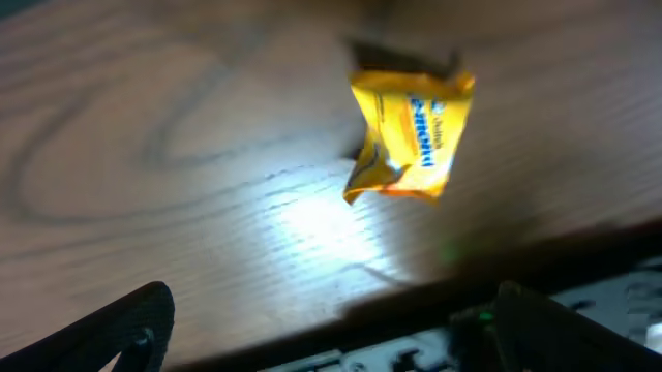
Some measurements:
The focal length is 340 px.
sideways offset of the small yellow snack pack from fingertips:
37 mm right
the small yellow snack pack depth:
158 mm
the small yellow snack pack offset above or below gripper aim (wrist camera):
27 mm up
